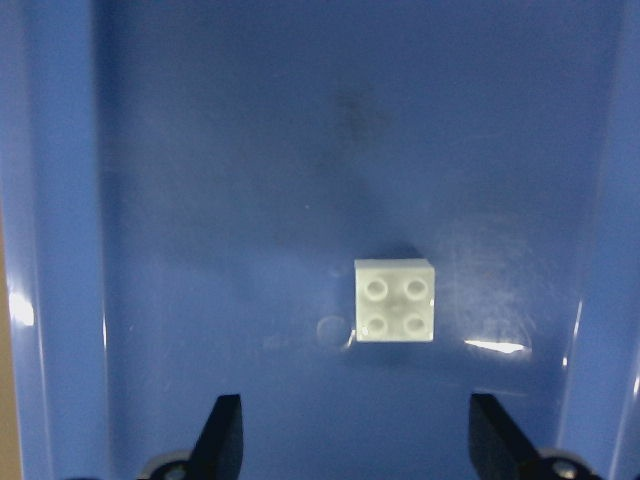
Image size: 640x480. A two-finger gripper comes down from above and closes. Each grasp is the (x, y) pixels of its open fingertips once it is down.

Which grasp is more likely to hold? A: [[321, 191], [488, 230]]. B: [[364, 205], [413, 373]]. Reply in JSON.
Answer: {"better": "B", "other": "misses"}

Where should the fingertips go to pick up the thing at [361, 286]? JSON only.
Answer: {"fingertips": [[331, 294], [452, 291]]}

